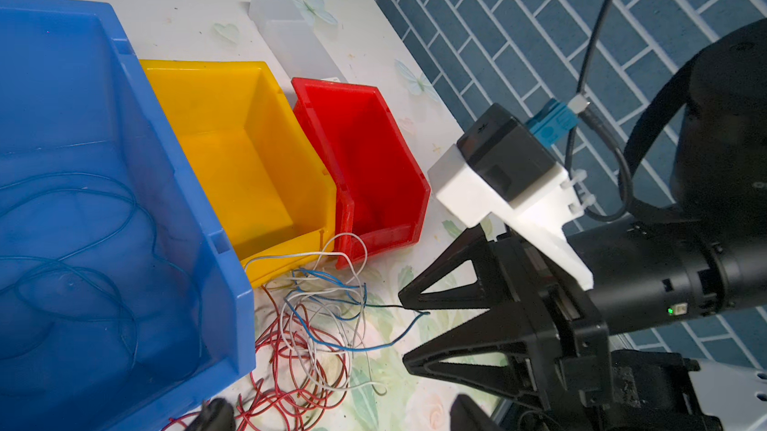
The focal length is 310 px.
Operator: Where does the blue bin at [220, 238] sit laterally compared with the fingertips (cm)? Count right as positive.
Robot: -6.6
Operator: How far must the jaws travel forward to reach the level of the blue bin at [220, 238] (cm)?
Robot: 8.6
